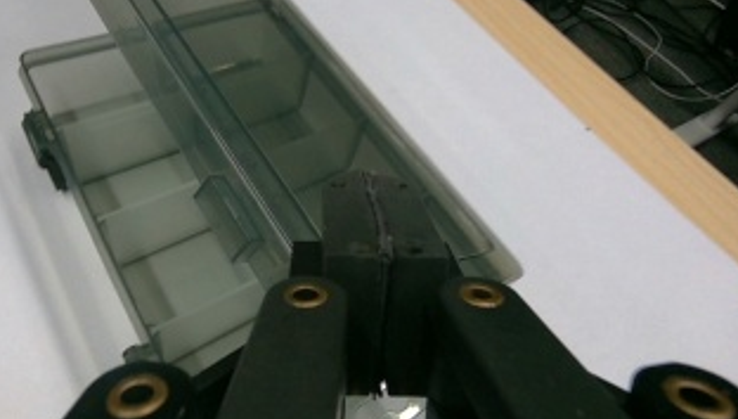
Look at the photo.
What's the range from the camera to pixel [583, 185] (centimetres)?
The depth is 32.3cm.
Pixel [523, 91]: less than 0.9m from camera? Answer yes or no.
Yes.
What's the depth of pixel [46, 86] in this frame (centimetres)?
It's roughly 22.8cm from the lens.
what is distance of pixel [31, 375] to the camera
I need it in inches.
Estimated at 7.3in.
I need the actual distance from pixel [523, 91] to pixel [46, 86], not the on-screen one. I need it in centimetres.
It comes to 29.2cm.
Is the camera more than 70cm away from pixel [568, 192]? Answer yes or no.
No.
